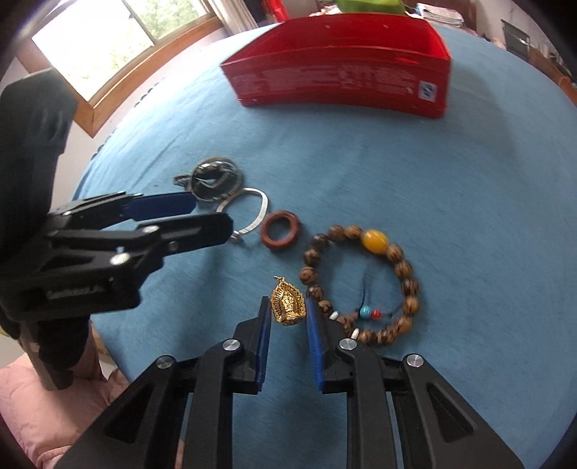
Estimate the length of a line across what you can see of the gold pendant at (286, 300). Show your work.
Actual size ≈ 2.9 cm
Edges: (284, 277), (290, 325)
Size in pixels = √((290 − 284)² + (325 − 277)²) = 48 px
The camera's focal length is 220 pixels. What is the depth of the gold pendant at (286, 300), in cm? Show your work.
Depth = focal length × actual size / size in pixels = 220 × 2.9 / 48 = 13.3 cm
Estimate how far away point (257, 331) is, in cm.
8.8
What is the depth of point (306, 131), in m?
0.19
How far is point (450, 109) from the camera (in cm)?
15.2
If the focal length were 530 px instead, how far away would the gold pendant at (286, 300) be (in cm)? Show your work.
Depth = focal length × actual size / size in pixels = 530 × 2.9 / 48 = 32.0 cm
